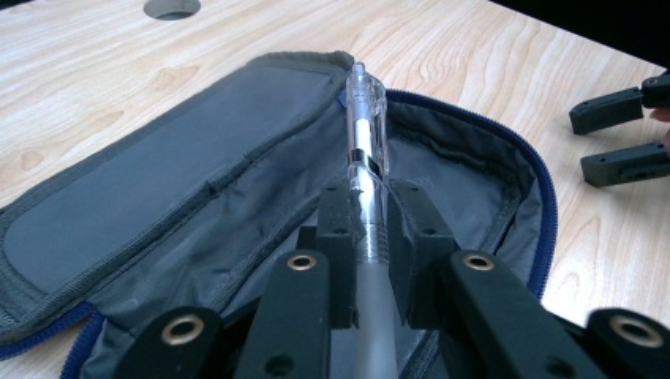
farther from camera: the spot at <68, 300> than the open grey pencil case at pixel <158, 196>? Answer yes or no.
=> No
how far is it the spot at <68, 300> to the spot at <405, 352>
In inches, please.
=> Estimated: 5.1 in.
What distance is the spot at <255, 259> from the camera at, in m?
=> About 0.165 m.
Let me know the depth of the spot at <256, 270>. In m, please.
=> 0.163 m.
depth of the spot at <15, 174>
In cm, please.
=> The spot at <15, 174> sits about 19.6 cm away.
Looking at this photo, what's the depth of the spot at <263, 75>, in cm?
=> Estimated at 22.4 cm.
